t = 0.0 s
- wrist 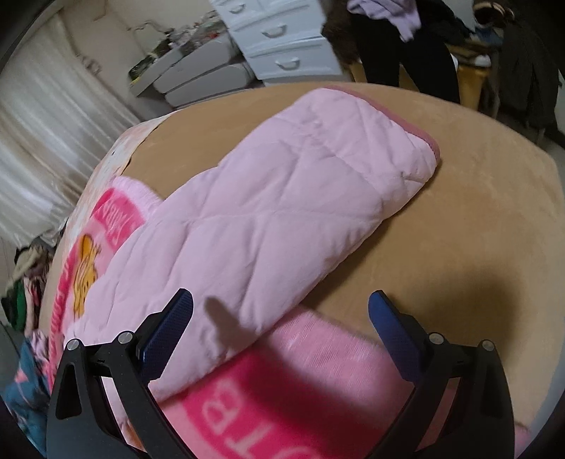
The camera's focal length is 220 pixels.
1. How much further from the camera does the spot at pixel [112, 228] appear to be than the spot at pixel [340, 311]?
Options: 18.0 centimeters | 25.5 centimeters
18.0 centimeters
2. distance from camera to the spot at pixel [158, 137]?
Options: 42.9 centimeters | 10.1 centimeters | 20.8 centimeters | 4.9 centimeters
42.9 centimeters
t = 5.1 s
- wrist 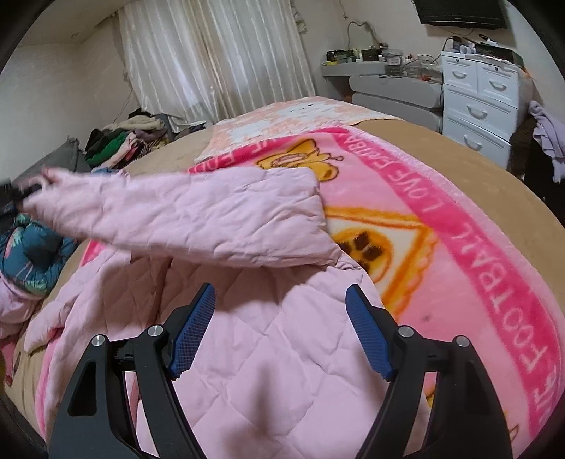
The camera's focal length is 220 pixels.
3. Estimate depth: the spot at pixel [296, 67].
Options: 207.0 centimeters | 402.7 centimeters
207.0 centimeters
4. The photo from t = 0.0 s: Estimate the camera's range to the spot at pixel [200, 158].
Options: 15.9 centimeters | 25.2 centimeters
25.2 centimeters
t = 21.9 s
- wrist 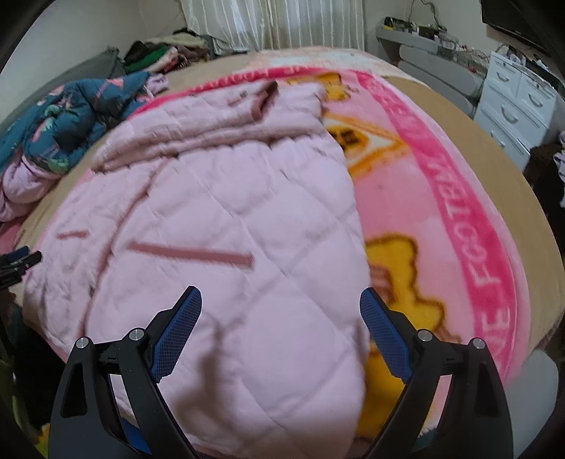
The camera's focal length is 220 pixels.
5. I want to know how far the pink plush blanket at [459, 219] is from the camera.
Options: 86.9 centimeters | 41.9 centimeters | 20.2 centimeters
20.2 centimeters
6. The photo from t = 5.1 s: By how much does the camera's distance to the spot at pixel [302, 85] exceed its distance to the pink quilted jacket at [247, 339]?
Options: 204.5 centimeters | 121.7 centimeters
204.5 centimeters
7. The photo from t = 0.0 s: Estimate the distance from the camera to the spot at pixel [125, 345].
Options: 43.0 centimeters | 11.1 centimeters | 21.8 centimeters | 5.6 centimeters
5.6 centimeters
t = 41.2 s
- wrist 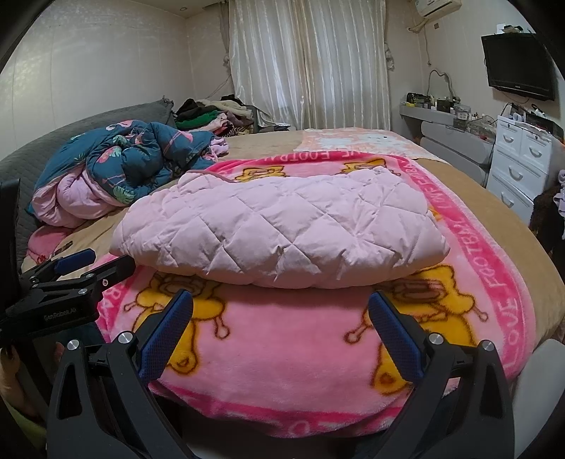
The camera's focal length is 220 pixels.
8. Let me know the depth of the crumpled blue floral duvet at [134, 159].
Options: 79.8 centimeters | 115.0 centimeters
79.8 centimeters
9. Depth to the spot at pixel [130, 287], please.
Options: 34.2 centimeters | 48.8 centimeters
34.2 centimeters
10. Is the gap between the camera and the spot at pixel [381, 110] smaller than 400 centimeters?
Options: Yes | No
Yes
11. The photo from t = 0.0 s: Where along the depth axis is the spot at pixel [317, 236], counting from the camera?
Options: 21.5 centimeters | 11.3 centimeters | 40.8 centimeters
11.3 centimeters
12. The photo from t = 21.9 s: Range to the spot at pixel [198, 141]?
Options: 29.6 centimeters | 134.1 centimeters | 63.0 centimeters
29.6 centimeters
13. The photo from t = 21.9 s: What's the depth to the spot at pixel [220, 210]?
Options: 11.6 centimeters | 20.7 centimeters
20.7 centimeters
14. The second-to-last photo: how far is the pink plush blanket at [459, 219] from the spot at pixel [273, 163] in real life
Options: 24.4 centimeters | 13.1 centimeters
24.4 centimeters
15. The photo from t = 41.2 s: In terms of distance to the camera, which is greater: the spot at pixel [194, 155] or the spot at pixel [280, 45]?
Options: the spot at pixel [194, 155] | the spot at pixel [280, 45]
the spot at pixel [280, 45]
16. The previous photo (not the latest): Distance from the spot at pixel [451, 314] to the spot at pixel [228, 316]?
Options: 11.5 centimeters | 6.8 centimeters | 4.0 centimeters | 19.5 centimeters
19.5 centimeters
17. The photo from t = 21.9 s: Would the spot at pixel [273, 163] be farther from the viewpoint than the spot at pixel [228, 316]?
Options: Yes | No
Yes
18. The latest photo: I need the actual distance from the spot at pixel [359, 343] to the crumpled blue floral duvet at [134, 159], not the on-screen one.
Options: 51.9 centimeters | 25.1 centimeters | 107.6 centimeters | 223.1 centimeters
107.6 centimeters
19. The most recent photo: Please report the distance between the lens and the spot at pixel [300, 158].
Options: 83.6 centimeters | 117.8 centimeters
83.6 centimeters
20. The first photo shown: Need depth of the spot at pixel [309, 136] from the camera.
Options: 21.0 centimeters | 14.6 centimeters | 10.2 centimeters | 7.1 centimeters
14.6 centimeters
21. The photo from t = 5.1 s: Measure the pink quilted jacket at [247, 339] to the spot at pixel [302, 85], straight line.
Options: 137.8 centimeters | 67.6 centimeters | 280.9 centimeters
280.9 centimeters
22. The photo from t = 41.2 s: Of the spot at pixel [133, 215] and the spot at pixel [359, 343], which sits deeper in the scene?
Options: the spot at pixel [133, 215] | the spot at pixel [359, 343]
the spot at pixel [133, 215]
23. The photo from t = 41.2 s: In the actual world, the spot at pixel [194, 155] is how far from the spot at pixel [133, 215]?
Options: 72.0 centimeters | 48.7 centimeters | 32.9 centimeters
72.0 centimeters
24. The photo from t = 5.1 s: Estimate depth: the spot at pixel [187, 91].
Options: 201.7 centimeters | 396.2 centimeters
201.7 centimeters
